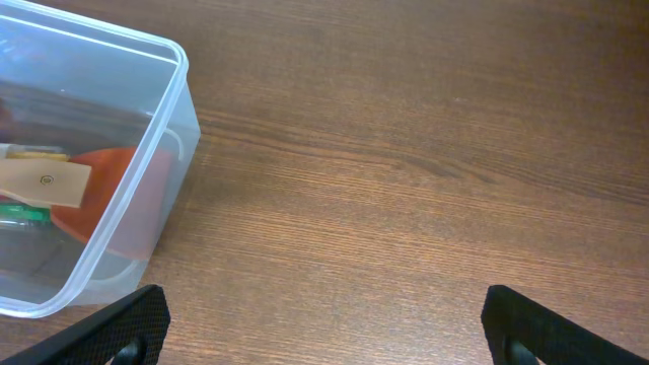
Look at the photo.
Operator: Is the gripper currently to the right of the wooden handle, so that it must move left?
A: Yes
B: No
Robot: A: Yes
Operator: After going 3.2 inches forward, am I still short of the wooden handle?
A: Yes
B: No
Robot: A: Yes
